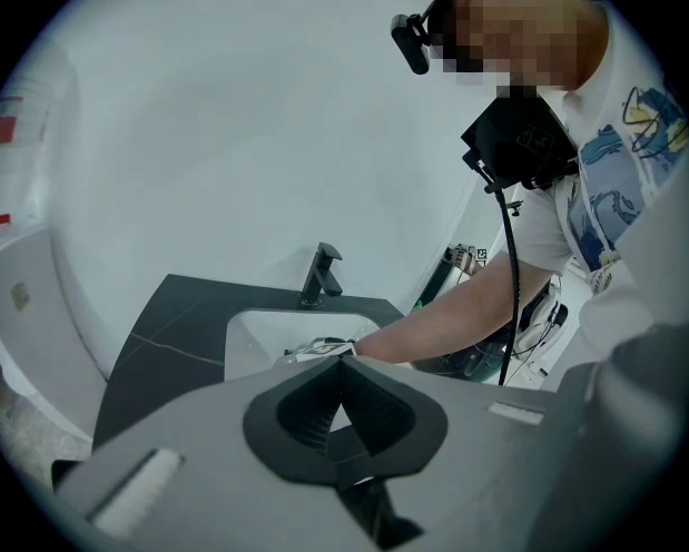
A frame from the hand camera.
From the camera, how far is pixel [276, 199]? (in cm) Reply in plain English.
The depth is 37.4 centimeters.
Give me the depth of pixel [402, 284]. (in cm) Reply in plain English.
It's roughly 75.9 centimeters from the lens.
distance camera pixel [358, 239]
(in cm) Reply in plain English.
53.7 centimeters.
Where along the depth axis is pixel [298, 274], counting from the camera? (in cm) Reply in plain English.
Somewhere near 49.7 centimeters.
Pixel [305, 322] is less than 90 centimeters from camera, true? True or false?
True.
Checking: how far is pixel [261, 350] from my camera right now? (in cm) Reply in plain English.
Around 38.6 centimeters.
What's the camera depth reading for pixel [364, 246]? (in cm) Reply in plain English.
I'd say 56.1 centimeters.
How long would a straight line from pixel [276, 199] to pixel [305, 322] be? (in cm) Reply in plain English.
Close to 32.9 centimeters.
